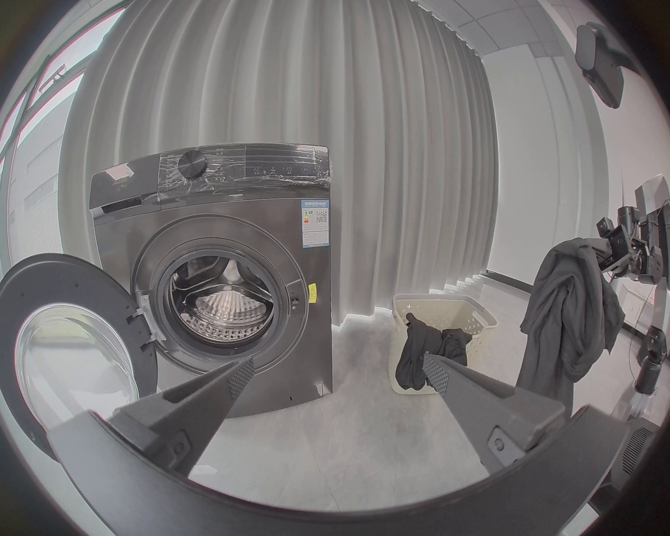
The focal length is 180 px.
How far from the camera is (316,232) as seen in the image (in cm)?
41.7

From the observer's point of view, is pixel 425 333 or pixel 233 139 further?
pixel 233 139

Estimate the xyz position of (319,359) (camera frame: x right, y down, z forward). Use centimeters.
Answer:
(-4.7, 29.2, 53.9)

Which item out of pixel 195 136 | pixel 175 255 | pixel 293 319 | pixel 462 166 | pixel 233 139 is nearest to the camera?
pixel 175 255

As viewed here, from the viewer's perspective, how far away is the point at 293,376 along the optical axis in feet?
1.707

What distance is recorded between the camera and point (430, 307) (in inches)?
28.72

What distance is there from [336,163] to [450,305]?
83.7cm

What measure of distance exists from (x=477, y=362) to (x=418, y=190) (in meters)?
1.018

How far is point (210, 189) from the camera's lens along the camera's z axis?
0.980 feet

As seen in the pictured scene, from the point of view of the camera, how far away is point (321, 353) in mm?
534

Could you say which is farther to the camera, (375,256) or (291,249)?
(375,256)

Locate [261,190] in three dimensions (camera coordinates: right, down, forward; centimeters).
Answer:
(-15.1, -16.1, 34.0)

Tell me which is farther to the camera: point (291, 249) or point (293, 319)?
point (293, 319)

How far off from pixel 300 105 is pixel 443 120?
1.046m

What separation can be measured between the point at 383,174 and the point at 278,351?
0.941 m

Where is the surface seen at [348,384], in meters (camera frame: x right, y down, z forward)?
(0.060, 0.493, 0.689)

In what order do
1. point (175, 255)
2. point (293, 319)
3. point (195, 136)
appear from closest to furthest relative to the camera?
point (175, 255)
point (293, 319)
point (195, 136)

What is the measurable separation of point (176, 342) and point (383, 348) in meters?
0.890

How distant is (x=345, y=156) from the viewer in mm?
782

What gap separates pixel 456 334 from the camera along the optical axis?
46.6 centimetres

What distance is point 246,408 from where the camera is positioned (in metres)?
0.493

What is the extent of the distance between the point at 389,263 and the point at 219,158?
1040mm

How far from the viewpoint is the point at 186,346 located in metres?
0.378
